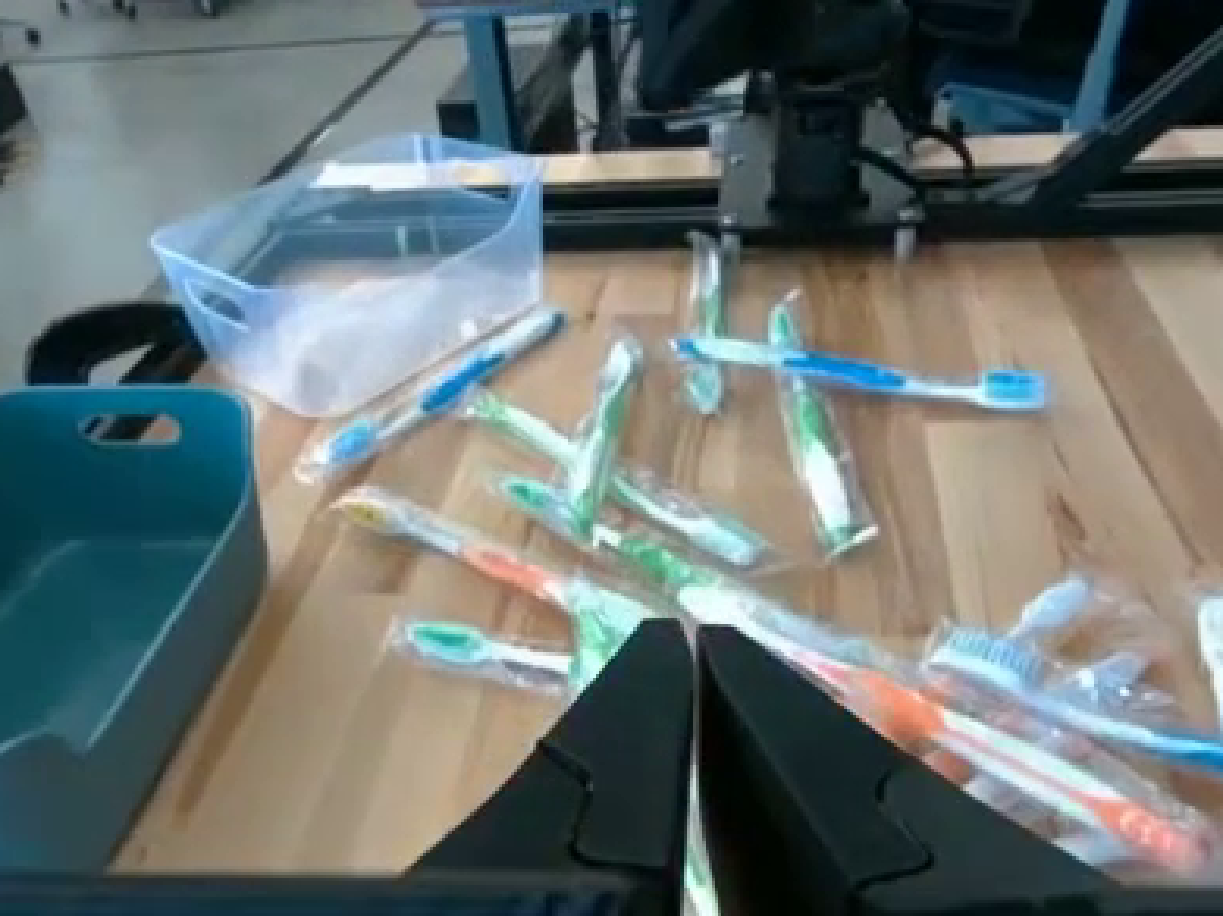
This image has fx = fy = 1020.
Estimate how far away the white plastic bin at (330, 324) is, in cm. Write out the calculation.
Actual span ~ 20.9 cm
Edges: (201, 344), (541, 197)
Apparent span = sqrt((541 - 201)**2 + (344 - 197)**2) = 370 px
Distance from the camera = focal length * actual span / apparent span = 1020 * 20.9 / 370 = 57.6 cm
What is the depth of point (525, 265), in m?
0.600
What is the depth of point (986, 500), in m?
0.441
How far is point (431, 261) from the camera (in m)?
0.685
